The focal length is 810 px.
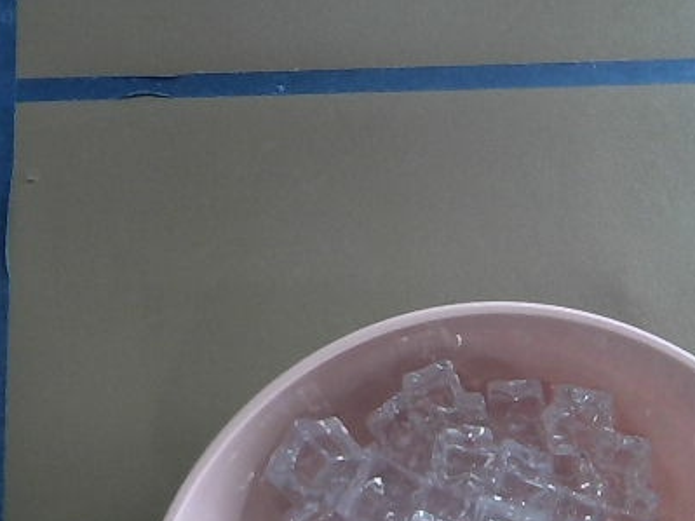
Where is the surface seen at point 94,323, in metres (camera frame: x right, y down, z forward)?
(-0.101, 0.025, 0.320)

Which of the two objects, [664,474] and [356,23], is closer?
[664,474]

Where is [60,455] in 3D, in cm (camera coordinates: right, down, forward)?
(-11.3, 7.7, 31.6)

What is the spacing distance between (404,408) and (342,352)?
66mm

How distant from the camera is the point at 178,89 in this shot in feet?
1.076

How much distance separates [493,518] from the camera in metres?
0.275

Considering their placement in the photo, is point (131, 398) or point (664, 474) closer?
point (664, 474)

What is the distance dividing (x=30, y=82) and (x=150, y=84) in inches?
1.96

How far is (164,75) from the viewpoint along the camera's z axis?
1.076 feet

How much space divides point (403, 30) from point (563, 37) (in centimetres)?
6.6

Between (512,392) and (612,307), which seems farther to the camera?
(612,307)

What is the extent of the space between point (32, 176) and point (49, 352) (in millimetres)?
72

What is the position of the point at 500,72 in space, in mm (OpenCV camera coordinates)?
(63, -78, 332)

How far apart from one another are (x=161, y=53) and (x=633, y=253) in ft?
0.686

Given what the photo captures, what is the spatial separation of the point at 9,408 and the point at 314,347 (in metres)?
0.123

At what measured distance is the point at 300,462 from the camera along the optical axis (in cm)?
27.8

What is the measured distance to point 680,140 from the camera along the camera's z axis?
33.2cm

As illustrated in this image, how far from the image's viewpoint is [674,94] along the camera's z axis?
33.3 centimetres

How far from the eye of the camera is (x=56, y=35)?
0.328 meters

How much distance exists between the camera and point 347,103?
0.329 m

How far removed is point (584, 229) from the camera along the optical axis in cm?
32.8
